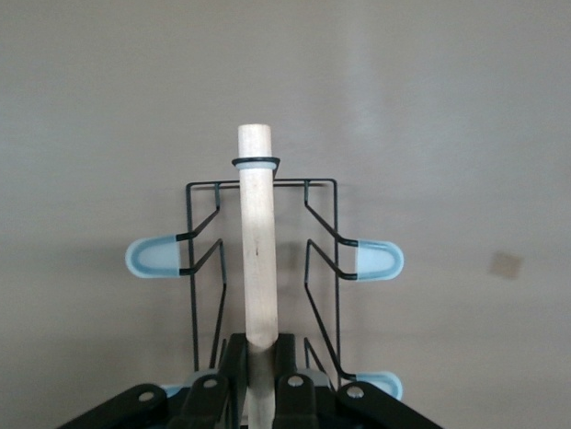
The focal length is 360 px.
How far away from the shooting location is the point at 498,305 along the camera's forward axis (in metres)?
0.349

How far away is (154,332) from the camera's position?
0.342m

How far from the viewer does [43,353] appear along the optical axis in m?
0.340

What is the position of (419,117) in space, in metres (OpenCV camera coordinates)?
(0.128, -0.092, 0.338)

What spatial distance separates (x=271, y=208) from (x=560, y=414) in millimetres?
406

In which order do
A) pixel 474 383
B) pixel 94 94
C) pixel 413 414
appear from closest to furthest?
pixel 413 414
pixel 94 94
pixel 474 383

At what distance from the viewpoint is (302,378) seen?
0.387ft

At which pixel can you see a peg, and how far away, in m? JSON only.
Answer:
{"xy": [379, 260], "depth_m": 0.175}

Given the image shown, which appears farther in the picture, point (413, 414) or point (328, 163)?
point (328, 163)

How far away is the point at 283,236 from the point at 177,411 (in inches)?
9.25

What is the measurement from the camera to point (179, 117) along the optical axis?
0.333m

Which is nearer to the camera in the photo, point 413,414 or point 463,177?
point 413,414

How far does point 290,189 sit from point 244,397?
0.716 feet

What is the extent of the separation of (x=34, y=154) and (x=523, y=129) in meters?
0.465

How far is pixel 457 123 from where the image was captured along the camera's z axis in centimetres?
34.0

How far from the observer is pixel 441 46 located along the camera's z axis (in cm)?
33.6

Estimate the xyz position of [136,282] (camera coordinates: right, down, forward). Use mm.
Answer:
(-143, 65, 340)

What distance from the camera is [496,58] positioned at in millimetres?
337
